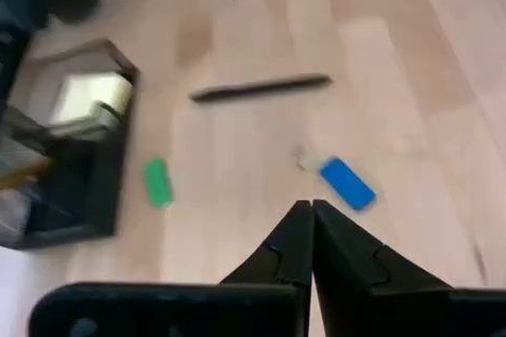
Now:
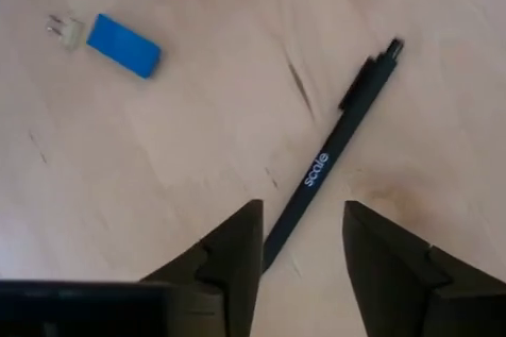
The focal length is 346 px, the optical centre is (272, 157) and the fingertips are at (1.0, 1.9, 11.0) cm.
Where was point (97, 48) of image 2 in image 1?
[326, 178]
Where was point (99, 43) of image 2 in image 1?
[329, 175]
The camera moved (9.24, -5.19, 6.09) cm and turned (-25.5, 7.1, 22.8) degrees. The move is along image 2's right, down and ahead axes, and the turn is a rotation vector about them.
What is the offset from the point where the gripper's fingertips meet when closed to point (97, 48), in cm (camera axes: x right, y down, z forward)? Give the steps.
Match in image 1: (326, 178)
Lens distortion: small
With the camera's turn undone = (326, 178) rotated by (25.5, -7.1, -22.8) degrees = (258, 6)
Shift in x = 258 - 97 = 161 px
Pixels from centre = 258 - 272 = -14 px
Depth = (focal length * move right - pixels from centre * move ahead) / shift = (346 * 9.24 - (-14) * 6.09) / 161 = (3197.04 - (-85.26)) / 161 = 3282.3 / 161 = 20.4 cm
Right of the camera = (x - centre x) * depth / focal length = (97 - 272) * 20.4 / 346 = -10.3 cm
Down from the camera = (y - centre y) * depth / focal length = (48 - 157) * 20.4 / 346 = -6.4 cm
From the fingertips = (right, down, depth) - fingertips = (-10.3, -6.4, 20.4) - (1.0, 1.9, 11.0) = (-11.3, -8.3, 9.4) cm
Would the fingertips close on that exact spot? no
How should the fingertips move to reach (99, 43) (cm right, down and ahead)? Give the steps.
Match in image 1: (329, 175)
Lens distortion: small
With the camera's turn undone = (329, 175) rotated by (25.5, -7.1, -22.8) degrees = (260, 1)
Shift in x = 260 - 99 = 161 px
Pixels from centre = 260 - 272 = -12 px
Depth = (focal length * move right - pixels from centre * move ahead) / shift = (346 * 9.24 - (-12) * 6.09) / 161 = (3197.04 - (-73.08)) / 161 = 3270.12 / 161 = 20.3 cm
Right of the camera: about -10.3 cm
Down from the camera: about -6.8 cm
From the fingertips = (right, down, depth) - fingertips = (-10.3, -6.8, 20.3) - (1.0, 1.9, 11.0) = (-11.3, -8.7, 9.3) cm
Would the fingertips close on that exact spot? no
